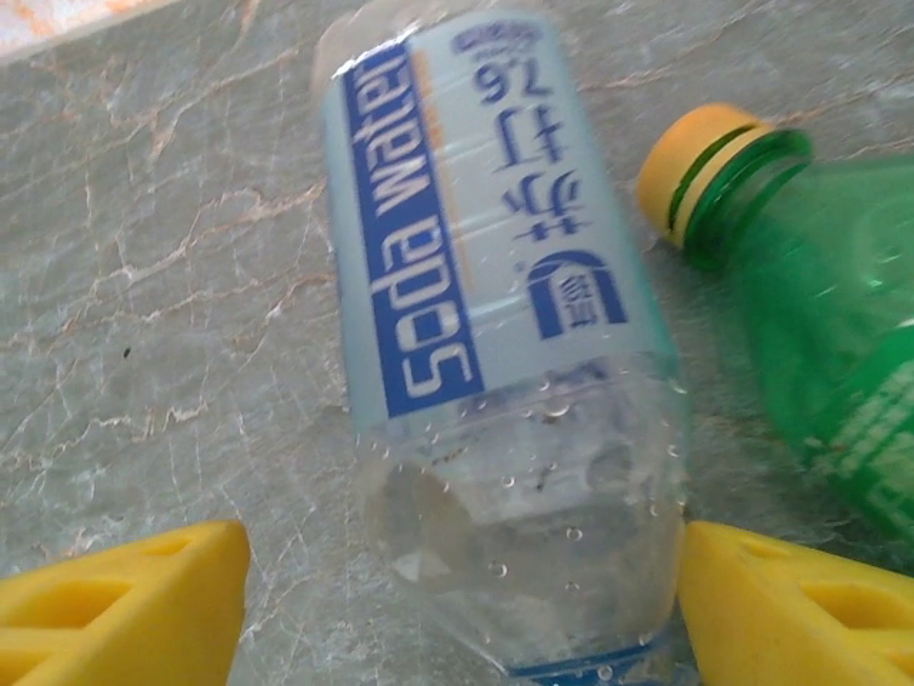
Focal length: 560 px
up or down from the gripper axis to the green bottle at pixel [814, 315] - up
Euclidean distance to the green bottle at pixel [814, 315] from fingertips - 0.07m
